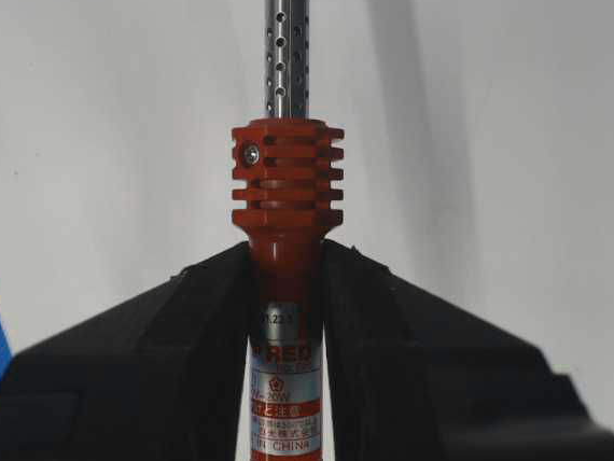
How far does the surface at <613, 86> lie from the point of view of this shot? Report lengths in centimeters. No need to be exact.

22 centimeters

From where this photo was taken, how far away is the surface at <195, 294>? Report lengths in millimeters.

109 millimeters

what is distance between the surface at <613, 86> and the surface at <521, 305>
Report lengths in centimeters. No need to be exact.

8 centimeters

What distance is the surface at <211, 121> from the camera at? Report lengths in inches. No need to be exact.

8 inches

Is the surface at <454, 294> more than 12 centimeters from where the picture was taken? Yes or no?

Yes

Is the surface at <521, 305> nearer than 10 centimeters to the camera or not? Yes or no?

No

